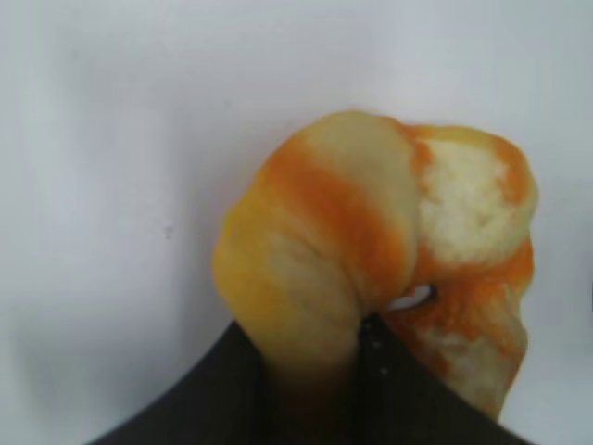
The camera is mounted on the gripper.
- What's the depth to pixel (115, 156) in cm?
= 12.1
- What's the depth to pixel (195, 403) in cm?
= 7.1
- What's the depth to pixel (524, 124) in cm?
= 13.2
